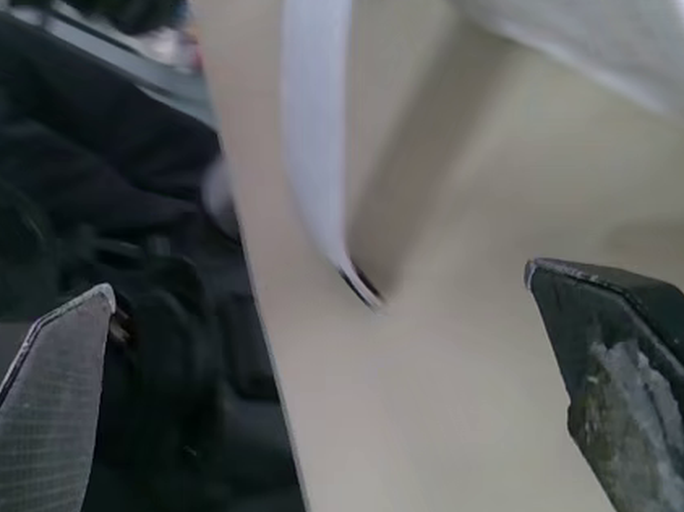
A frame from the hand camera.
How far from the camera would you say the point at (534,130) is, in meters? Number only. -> 0.164
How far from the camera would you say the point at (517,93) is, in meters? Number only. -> 0.169
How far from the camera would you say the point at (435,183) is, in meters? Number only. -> 0.181
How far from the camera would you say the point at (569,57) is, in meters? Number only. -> 0.158
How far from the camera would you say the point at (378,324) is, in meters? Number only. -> 0.183
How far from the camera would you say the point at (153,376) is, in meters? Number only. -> 0.331
